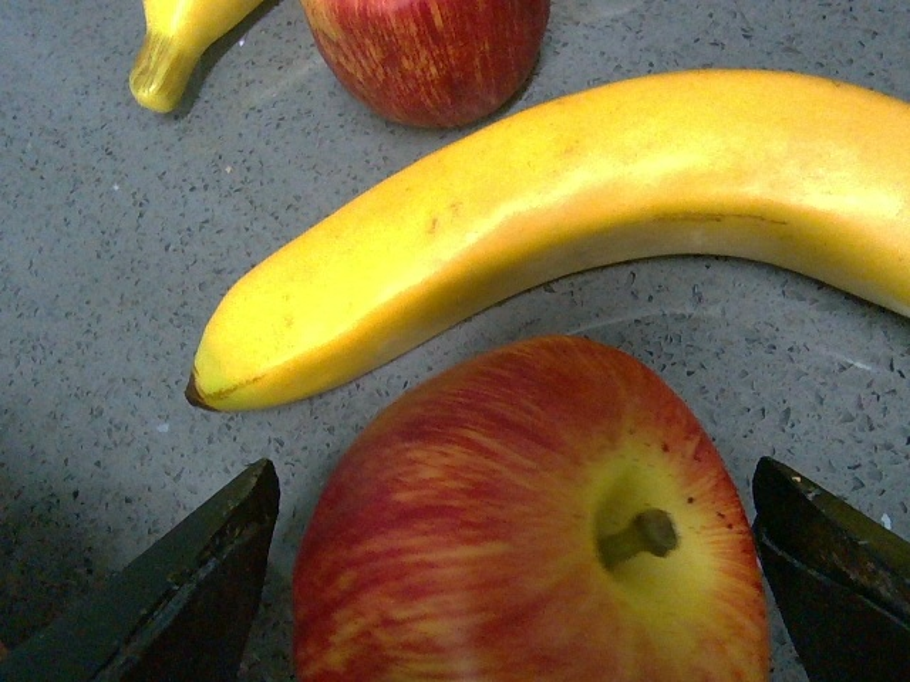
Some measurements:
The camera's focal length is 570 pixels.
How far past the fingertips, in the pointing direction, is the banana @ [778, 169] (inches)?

1.5 in

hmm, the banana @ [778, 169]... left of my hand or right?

Right

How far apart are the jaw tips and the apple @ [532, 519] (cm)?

3.1 cm

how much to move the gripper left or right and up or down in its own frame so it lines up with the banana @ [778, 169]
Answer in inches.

Right 2.2 in, then up 1.7 in

